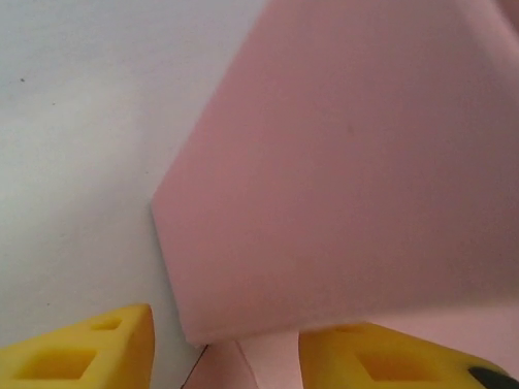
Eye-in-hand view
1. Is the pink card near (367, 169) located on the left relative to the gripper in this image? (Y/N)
N
